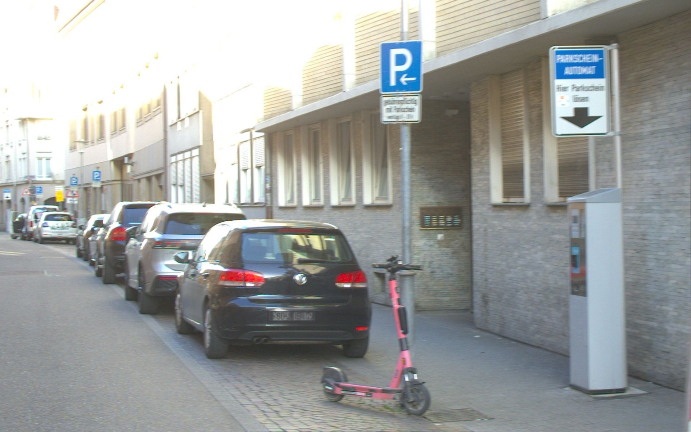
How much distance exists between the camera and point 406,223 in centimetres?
1837

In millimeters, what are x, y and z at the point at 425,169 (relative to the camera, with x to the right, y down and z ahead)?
(1194, -607, 17774)

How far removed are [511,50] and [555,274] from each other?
96.7 inches

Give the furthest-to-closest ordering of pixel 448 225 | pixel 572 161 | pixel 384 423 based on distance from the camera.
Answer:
pixel 448 225 → pixel 572 161 → pixel 384 423

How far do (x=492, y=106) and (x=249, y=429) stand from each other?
723 cm

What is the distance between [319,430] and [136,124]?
1915 inches

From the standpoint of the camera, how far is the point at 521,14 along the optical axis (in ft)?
42.6

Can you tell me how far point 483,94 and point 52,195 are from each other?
62.8 metres

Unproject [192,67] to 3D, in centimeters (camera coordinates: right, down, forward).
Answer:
(-469, -446, 3831)

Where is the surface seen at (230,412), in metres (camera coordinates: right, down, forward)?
(-0.88, 1.56, 9.66)

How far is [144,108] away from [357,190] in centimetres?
3270

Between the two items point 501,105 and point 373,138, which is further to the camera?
point 373,138

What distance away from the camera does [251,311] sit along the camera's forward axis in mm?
12436

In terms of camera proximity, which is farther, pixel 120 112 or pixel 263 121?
pixel 120 112

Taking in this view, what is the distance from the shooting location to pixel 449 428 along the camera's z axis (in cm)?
936

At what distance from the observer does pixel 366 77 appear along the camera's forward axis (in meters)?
18.1

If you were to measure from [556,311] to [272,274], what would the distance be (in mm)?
2999

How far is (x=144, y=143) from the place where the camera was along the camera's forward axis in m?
52.8

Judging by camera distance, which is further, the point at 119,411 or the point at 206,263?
the point at 206,263

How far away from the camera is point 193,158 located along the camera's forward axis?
127 feet

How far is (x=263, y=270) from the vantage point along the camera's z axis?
12.5 meters

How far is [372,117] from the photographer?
1994cm

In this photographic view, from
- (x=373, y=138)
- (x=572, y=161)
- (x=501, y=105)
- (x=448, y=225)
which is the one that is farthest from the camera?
(x=373, y=138)
